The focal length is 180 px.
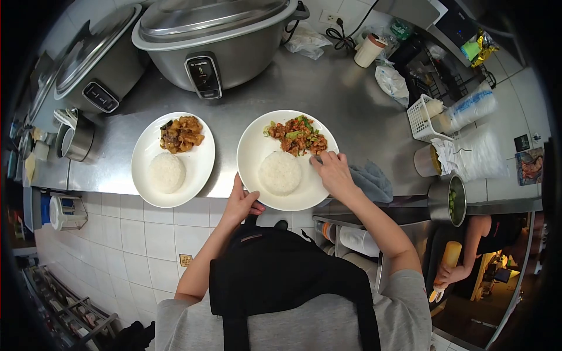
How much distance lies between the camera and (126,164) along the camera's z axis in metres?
0.40

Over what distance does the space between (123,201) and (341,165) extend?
1.64m

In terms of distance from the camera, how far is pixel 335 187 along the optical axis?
0.37 meters

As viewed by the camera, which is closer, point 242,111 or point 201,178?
point 201,178

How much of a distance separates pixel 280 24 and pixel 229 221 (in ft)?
1.60

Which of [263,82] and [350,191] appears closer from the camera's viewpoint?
[350,191]

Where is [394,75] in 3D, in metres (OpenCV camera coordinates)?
(0.449, -0.427, 0.516)

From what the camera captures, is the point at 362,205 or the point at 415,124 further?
the point at 415,124

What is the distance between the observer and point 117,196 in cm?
108.1

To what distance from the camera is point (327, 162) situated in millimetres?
405

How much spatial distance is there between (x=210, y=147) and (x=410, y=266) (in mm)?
523

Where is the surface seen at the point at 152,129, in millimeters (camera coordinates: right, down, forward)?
(-356, -147, 387)

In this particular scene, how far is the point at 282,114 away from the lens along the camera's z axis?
1.504 feet

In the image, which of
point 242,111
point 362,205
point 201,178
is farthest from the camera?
point 242,111

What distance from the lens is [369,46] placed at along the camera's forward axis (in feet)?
1.50

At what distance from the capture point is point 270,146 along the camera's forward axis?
0.46 metres

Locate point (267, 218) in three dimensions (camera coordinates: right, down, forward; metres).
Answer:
(-0.093, 0.247, 1.216)

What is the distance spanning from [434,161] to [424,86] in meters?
0.46

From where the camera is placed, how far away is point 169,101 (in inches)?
17.57

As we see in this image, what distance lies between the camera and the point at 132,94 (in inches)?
16.28

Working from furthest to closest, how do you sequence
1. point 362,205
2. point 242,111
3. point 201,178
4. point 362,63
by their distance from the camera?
point 362,63
point 242,111
point 201,178
point 362,205

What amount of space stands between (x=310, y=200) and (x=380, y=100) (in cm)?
53.8

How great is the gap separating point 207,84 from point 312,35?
1.463 feet
